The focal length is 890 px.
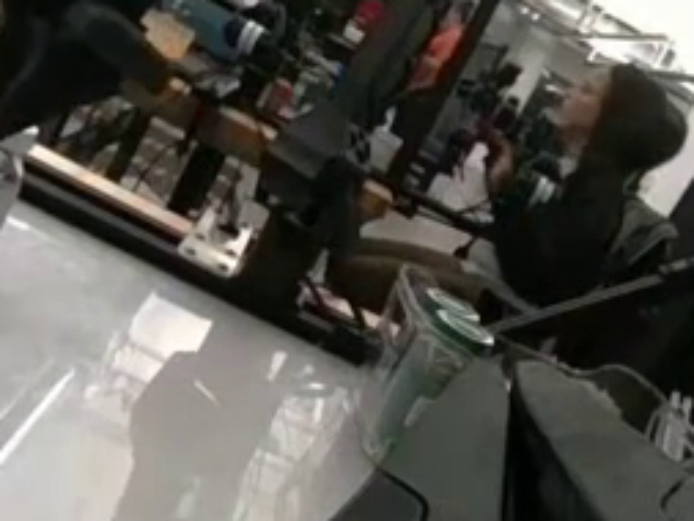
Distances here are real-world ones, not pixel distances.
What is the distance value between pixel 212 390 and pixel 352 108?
0.867 ft

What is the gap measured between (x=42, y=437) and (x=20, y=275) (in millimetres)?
194

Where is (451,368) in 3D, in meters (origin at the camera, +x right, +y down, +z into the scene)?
(0.073, 0.075, 0.610)

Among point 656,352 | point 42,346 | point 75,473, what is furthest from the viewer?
point 656,352

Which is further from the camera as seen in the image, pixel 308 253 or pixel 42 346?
pixel 308 253

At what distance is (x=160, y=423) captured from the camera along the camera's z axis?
539 mm

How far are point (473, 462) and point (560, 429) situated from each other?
0.012 meters

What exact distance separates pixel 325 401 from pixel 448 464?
0.620m

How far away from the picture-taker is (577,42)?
4.616 m

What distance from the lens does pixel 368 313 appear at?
83.5cm

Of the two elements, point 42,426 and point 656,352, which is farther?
point 656,352

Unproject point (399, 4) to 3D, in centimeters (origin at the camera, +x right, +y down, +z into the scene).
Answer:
(4.4, -21.1, 72.6)

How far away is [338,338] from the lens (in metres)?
0.783

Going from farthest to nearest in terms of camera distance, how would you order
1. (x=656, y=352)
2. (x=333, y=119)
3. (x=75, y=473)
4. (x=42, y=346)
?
(x=656, y=352) > (x=333, y=119) > (x=42, y=346) > (x=75, y=473)

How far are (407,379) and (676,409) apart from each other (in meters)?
0.305

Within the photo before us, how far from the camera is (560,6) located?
465.2cm

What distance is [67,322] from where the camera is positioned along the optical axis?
600 millimetres

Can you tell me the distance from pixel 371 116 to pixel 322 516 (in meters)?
0.351

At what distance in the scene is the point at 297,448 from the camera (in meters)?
0.595

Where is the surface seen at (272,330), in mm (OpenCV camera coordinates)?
(-61, 60, 776)

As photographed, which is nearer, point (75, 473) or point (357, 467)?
point (75, 473)

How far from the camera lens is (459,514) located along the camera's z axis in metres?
0.066

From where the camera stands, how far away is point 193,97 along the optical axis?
5.991 feet
